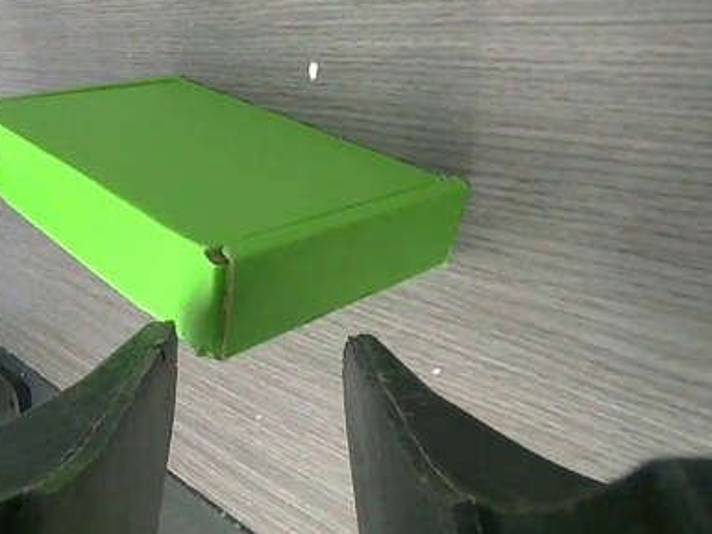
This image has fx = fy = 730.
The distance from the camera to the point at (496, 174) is 0.187 m.
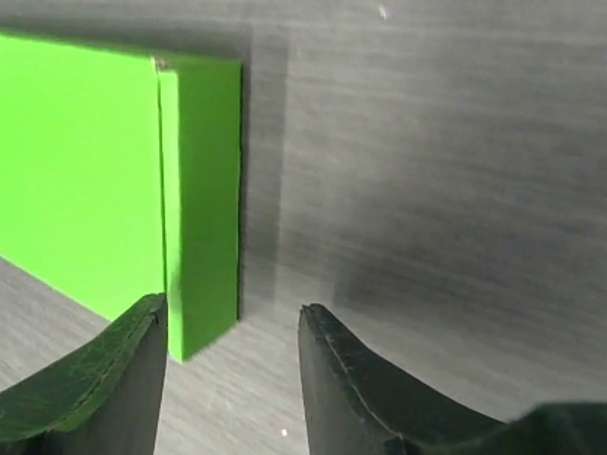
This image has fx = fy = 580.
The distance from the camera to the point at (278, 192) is 0.153 m.
